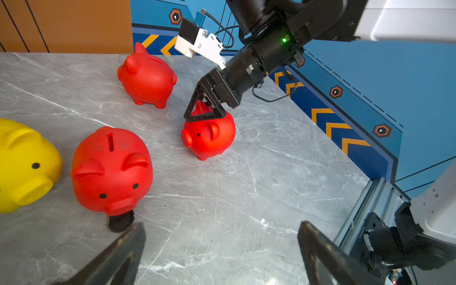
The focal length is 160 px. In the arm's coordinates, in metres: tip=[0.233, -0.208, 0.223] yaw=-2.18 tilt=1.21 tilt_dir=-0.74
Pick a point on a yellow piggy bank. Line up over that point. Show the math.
Yellow piggy bank: at (40, 174)
Going straight down, the gripper lands at: (175, 266)
Error right in the image ≈ -0.192 m
Error up in the image ≈ 0.077 m
Image right, in the arm's axes = (cos(yaw), sin(yaw)) = (cos(-2.18), sin(-2.18)) = (-0.572, -0.820)
Image up, in the arm's axes = (-sin(yaw), cos(yaw)) = (0.820, -0.572)
Move = error right * image right + error up * image up = -0.192 * (-0.572, -0.820) + 0.077 * (0.820, -0.572) = (0.173, 0.113) m
Target = tip + move = (0.233, -0.208) + (0.173, 0.113) = (0.406, -0.095) m
Length of the move = sqrt(0.173^2 + 0.113^2) = 0.207 m
Lined up before the move (within 0.02 m)? 0.207 >= 0.02, so no
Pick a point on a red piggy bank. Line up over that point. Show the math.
Red piggy bank: at (148, 77)
Going straight down, the gripper lands at: (175, 266)
Error right in the image ≈ -0.128 m
Error up in the image ≈ 0.299 m
Image right, in the arm's axes = (cos(yaw), sin(yaw)) = (cos(-2.18), sin(-2.18)) = (-0.572, -0.820)
Image up, in the arm's axes = (-sin(yaw), cos(yaw)) = (0.820, -0.572)
Move = error right * image right + error up * image up = -0.128 * (-0.572, -0.820) + 0.299 * (0.820, -0.572) = (0.318, -0.066) m
Target = tip + move = (0.233, -0.208) + (0.318, -0.066) = (0.551, -0.274) m
Length of the move = sqrt(0.318^2 + (-0.066)^2) = 0.325 m
Lined up before the move (within 0.02 m)? 0.325 >= 0.02, so no
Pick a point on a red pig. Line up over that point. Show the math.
Red pig: at (111, 172)
Going straight down, the gripper lands at: (175, 266)
Error right in the image ≈ -0.106 m
Error up in the image ≈ 0.077 m
Image right, in the arm's axes = (cos(yaw), sin(yaw)) = (cos(-2.18), sin(-2.18)) = (-0.572, -0.820)
Image up, in the arm's axes = (-sin(yaw), cos(yaw)) = (0.820, -0.572)
Move = error right * image right + error up * image up = -0.106 * (-0.572, -0.820) + 0.077 * (0.820, -0.572) = (0.124, 0.043) m
Target = tip + move = (0.233, -0.208) + (0.124, 0.043) = (0.357, -0.165) m
Length of the move = sqrt(0.124^2 + 0.043^2) = 0.131 m
Lined up before the move (within 0.02 m)? 0.131 >= 0.02, so no
